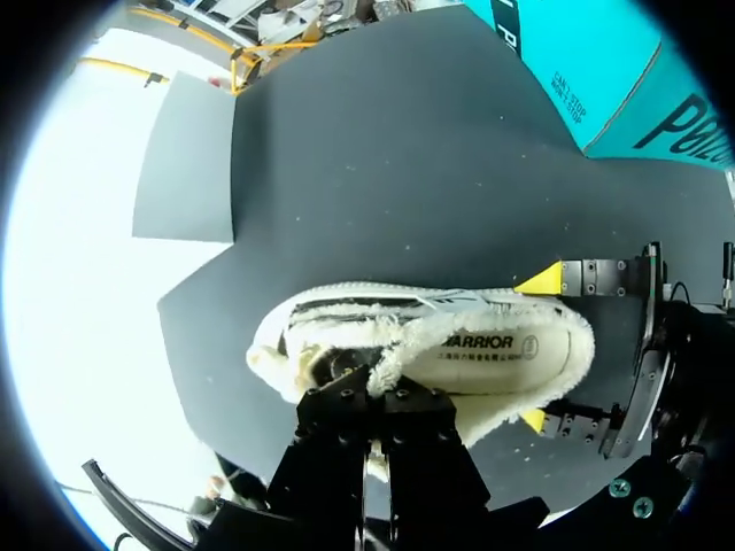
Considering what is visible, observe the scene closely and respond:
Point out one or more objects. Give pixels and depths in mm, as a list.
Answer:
- insole (505, 350): 137 mm

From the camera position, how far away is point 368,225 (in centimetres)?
20.3

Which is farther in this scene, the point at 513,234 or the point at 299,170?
the point at 299,170

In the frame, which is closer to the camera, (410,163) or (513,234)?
(513,234)

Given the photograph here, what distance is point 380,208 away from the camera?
0.198 metres

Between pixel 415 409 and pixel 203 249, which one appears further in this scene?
pixel 203 249

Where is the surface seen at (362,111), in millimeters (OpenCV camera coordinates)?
(-12, -170, 201)

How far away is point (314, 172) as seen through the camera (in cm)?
22.1

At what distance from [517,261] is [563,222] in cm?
5.4

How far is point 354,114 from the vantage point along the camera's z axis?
0.204m

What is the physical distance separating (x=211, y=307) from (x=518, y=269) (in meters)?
0.366

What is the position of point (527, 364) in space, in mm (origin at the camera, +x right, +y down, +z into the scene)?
(101, 54, 130)

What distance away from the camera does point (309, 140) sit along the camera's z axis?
0.223 m

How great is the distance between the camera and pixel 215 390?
304mm

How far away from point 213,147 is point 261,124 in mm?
78

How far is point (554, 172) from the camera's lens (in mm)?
143

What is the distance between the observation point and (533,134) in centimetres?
14.6

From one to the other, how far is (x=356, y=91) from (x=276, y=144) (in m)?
0.113
